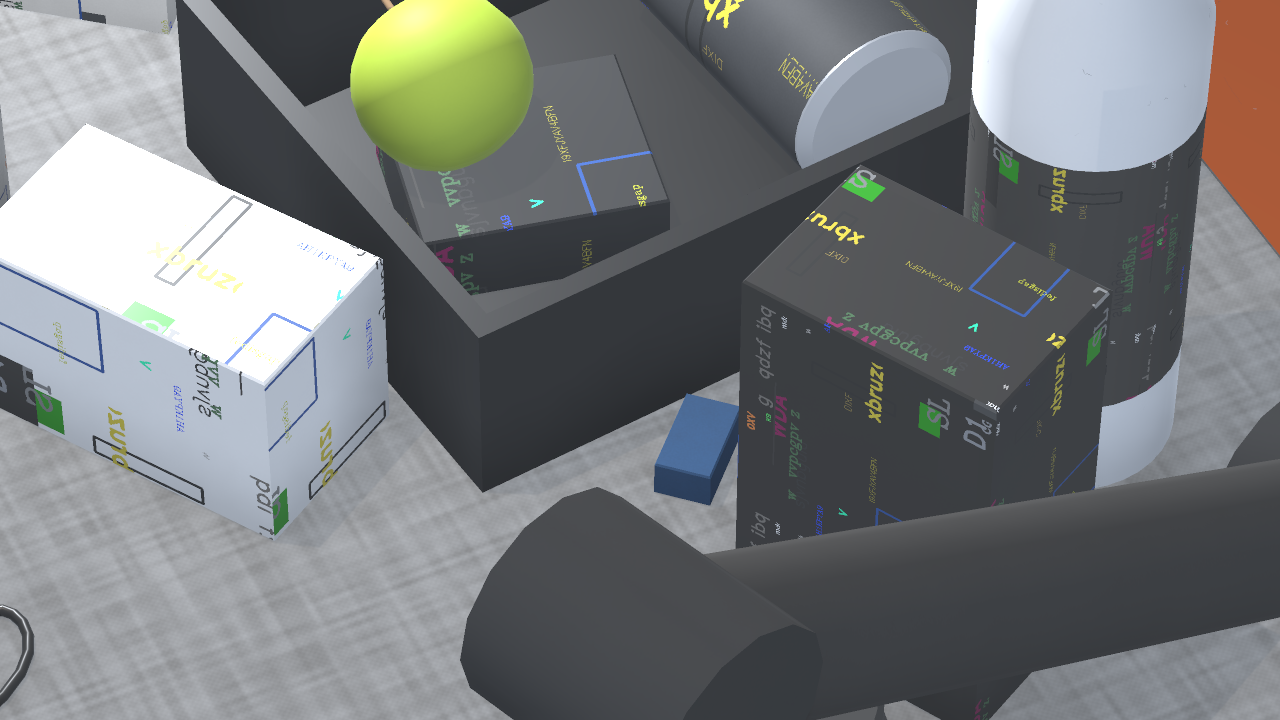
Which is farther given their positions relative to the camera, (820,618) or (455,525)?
(455,525)

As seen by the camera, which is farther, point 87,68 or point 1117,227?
point 87,68

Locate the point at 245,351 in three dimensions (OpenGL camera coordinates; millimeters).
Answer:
(-129, 3, -1805)

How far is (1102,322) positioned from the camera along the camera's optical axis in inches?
67.83

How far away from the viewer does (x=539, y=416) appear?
1.858 metres

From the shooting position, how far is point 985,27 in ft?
5.747

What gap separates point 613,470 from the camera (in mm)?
1874

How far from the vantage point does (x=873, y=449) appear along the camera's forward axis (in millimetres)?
1731

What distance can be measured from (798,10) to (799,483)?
0.234 m

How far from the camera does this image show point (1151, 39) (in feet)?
5.679

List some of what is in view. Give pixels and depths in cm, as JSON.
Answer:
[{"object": "block", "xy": [697, 450], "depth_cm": 186.1}]

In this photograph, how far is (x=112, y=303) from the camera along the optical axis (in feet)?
5.972

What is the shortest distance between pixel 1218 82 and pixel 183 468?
1495 millimetres

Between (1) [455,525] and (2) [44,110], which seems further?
(2) [44,110]

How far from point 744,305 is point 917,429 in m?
0.068

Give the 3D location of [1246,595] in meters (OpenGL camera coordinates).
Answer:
(0.170, -0.066, -1.553)

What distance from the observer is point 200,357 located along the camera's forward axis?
180.6cm

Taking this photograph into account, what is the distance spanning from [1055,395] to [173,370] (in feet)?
0.984
